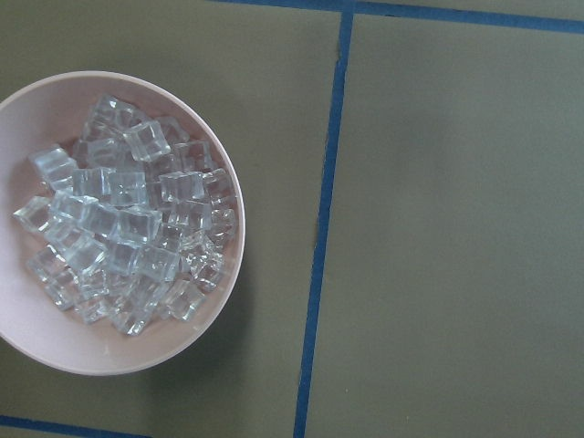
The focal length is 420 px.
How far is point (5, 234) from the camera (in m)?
0.320
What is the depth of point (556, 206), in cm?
35.1
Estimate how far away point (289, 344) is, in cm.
37.0
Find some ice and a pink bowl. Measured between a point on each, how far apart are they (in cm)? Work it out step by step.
Ice: at (33, 216), depth ≈ 32.7 cm
Pink bowl: at (43, 114), depth ≈ 29.8 cm
Difference in the image plane ≈ 7.6 cm
Depth difference = 32.7 - 29.8 = 2.9 cm
Distance = sqrt(difference in the image plane^2 + depth difference^2) = sqrt(7.6^2 + 2.9^2) = 8.1 cm
